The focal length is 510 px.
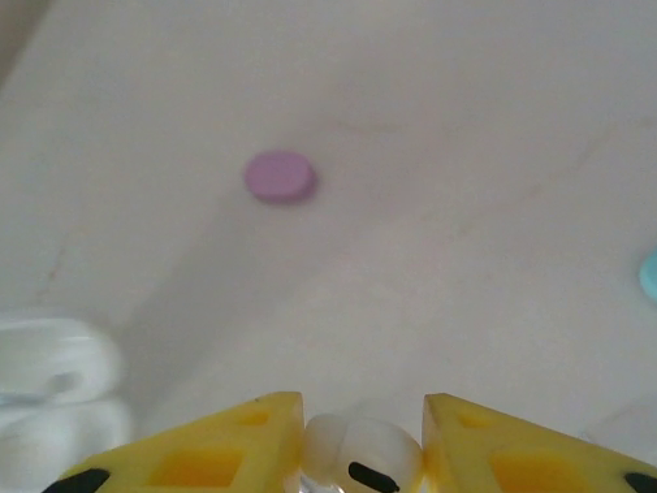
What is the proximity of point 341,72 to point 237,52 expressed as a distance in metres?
0.116

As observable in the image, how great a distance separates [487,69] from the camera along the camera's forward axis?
0.422 metres

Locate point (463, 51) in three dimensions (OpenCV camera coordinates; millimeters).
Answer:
(118, -170, 434)

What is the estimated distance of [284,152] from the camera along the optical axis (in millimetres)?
430

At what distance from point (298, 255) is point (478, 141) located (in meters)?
0.173

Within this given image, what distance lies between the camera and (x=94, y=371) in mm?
110

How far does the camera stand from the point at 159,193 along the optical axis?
48.6 centimetres

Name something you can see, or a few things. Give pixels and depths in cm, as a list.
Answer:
- white earbud [362, 463]: 7.9 cm

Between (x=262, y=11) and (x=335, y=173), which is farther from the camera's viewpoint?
(x=262, y=11)

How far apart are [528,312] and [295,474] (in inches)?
12.14

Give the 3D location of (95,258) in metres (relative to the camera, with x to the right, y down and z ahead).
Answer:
(-0.216, 0.011, 0.486)

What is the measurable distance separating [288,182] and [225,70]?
0.163 meters

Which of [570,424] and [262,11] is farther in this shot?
[262,11]

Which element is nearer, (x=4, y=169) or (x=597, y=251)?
(x=597, y=251)

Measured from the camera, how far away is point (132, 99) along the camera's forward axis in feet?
1.745

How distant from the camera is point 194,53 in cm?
52.5

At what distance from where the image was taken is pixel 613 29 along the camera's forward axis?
399 mm

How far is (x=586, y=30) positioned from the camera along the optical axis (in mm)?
405
